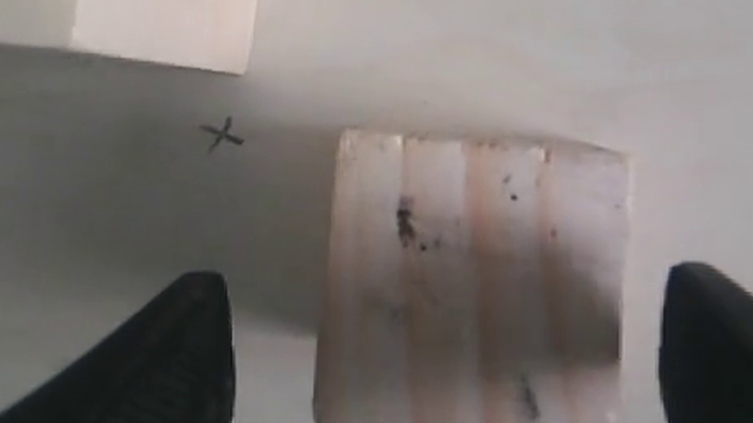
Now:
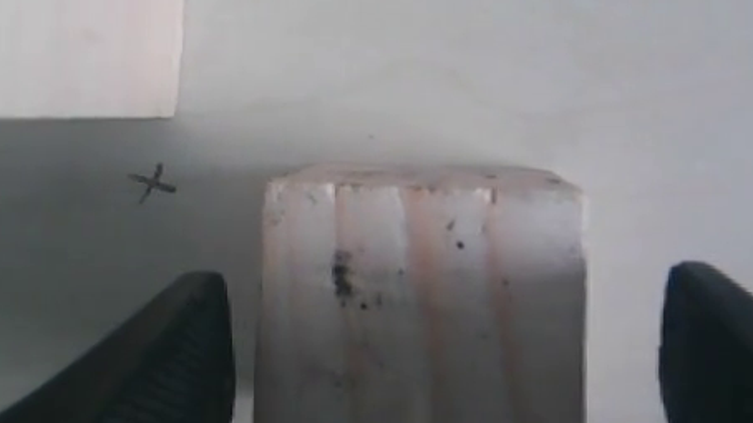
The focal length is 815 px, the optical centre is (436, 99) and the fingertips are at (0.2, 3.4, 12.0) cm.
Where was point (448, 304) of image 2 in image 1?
[500, 249]
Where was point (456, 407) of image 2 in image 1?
[502, 343]
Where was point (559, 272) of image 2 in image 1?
[604, 226]
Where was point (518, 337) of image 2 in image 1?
[562, 282]
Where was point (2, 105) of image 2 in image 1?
[121, 45]
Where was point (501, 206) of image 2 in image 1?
[554, 165]
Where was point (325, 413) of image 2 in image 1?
[383, 341]
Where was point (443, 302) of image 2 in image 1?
[495, 247]
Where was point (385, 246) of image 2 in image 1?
[446, 194]
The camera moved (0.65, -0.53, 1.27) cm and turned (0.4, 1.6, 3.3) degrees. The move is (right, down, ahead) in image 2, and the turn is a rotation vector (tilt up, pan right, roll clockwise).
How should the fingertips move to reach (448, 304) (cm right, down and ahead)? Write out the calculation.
Same point in image 1: (500, 249)
Lens distortion: small
Without the rotation = (500, 249) rotated by (-0.4, -1.6, -3.3) degrees = (486, 251)
Disparity in y = 251 - 304 = -53 px
Pixels from centre = 251 - 99 = 152 px
Depth = (focal length * move down - pixels from centre * move ahead) / disparity = (815 * (-0.53) - 152 * 1.27) / (-53) = (-431.95 - 193.04) / (-53) = -624.99 / (-53) = 11.8 cm
Right of the camera = (x - centre x) * depth / focal length = (448 - 436) * 11.8 / 815 = 0.2 cm
Down from the camera = (y - centre y) * depth / focal length = (304 - 99) * 11.8 / 815 = 3.0 cm
Offset = (right, down, depth) - fingertips = (0.2, 3.0, 11.8) - (0.2, 3.4, 12.0) = (0.0, -0.4, -0.2) cm
Would the fingertips close on that exact spot? yes
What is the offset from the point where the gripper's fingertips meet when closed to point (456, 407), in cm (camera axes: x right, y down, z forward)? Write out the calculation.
Same point in image 1: (502, 343)
Lens distortion: small
Without the rotation = (502, 343) rotated by (-0.4, -1.6, -3.3) degrees = (493, 345)
Disparity in y = 345 - 407 = -62 px
Pixels from centre = 345 - 99 = 246 px
Depth = (focal length * move down - pixels from centre * move ahead) / disparity = (815 * (-0.53) - 246 * 1.27) / (-62) = (-431.95 - 312.42) / (-62) = -744.37 / (-62) = 12.0 cm
Right of the camera = (x - centre x) * depth / focal length = (456 - 436) * 12.0 / 815 = 0.3 cm
Down from the camera = (y - centre y) * depth / focal length = (407 - 99) * 12.0 / 815 = 4.5 cm
Offset = (right, down, depth) - fingertips = (0.3, 4.5, 12.0) - (0.2, 3.4, 12.0) = (0.1, 1.1, 0.0) cm
Would the fingertips close on that exact spot? maybe
